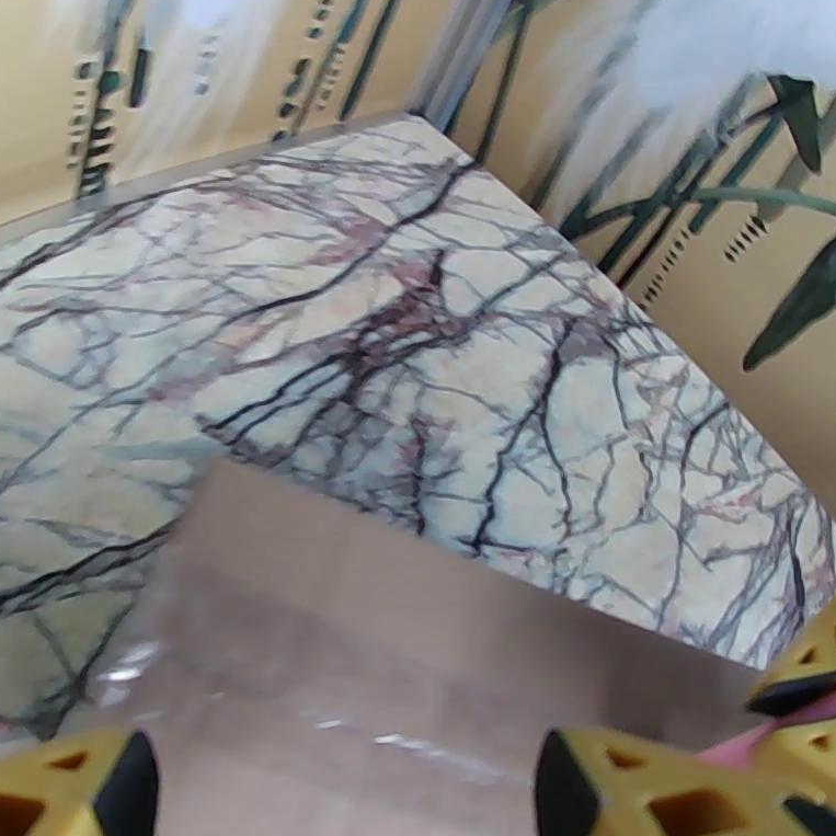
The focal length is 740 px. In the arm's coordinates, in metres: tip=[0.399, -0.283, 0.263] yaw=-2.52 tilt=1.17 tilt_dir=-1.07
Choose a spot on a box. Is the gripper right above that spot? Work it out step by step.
Box: pixel (423, 653)
Going straight down, the gripper lands at: (214, 808)
Error right in the picture: about 0.057 m
Error up in the picture: about 0.047 m
Picture right, in the arm's axes = (cos(yaw), sin(yaw)) = (cos(-2.52), sin(-2.52)) = (-0.813, -0.582)
Picture up, in the arm's axes = (-sin(yaw), cos(yaw)) = (0.582, -0.813)
Move = error right * picture right + error up * picture up = 0.057 * (-0.813, -0.582) + 0.047 * (0.582, -0.813) = (-0.019, -0.071) m
Target = tip + move = (0.399, -0.283) + (-0.019, -0.071) = (0.380, -0.354) m
Length of the move = sqrt((-0.019)^2 + (-0.071)^2) = 0.073 m
Lined up (within 0.02 m)? 0.073 >= 0.02, so no
